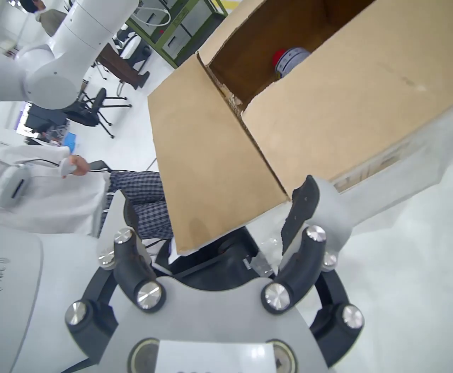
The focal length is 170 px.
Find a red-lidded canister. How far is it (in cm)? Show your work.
Location: (290, 58)
Edges: (274, 69), (299, 47)
Span in pixels = √((299 - 274)² + (69 - 47)²) = 33 px
True span ≈ 5.9 cm
Distance from the camera = focal length × true span / span in pixels = 170 × 5.9 / 33 = 30.4 cm
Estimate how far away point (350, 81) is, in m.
0.12
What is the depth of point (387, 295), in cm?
18.9
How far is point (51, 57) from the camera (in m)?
0.28
